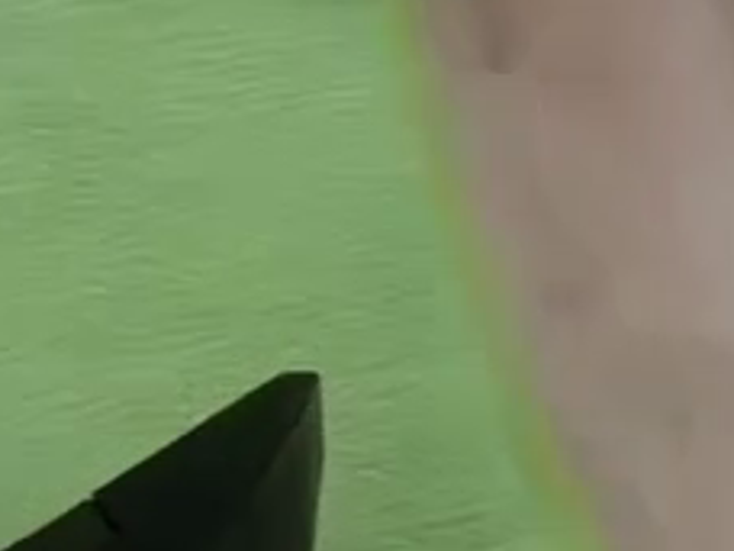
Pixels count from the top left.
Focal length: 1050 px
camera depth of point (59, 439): 16 cm.
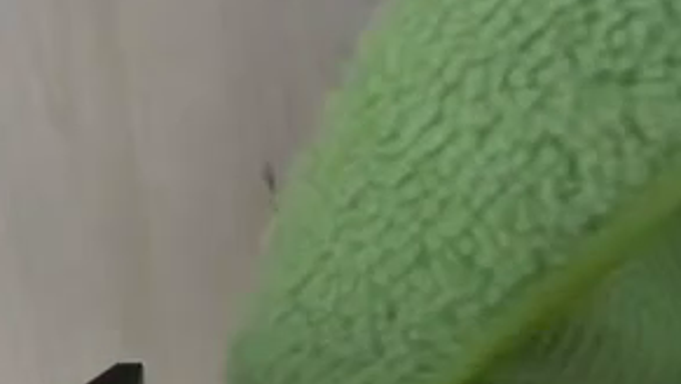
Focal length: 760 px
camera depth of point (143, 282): 14 cm.
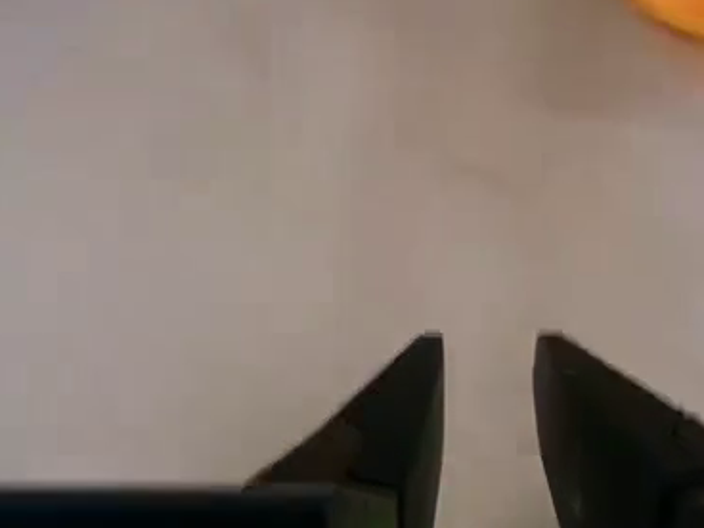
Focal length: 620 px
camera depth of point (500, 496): 23 cm.
